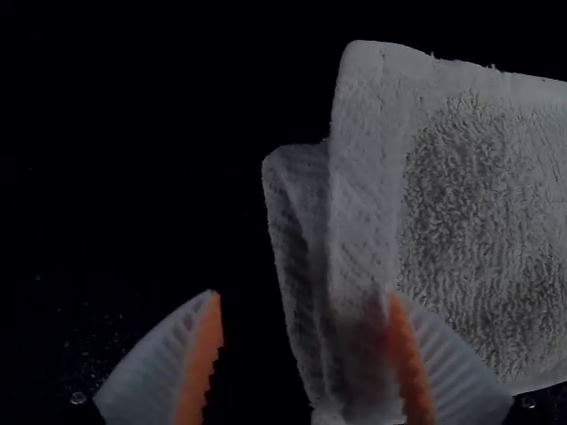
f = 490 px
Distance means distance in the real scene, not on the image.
Question: What's the as-the-crow-flies distance from point <245, 216> to point <115, 341>? A rough figure will do.
Answer: Somewhere around 54 mm.

Question: What's the as-the-crow-flies distance from point <104, 370> to point <94, 379>? A rough figure will do.
Answer: Somewhere around 5 mm.

Question: Along the viewing direction, how far away is point <104, 370>? A rough figure will do.
Answer: Close to 128 mm.

Question: Depth estimate for point <94, 379>, please. A rough figure will do.
Answer: It's about 127 mm away.

Question: 76 mm — is point <115, 341> closer than that to the camera? Return a boolean.
Answer: false

Question: How far off is point <245, 216> from whoever took this picture? A rough figure will do.
Answer: It's 140 mm away.

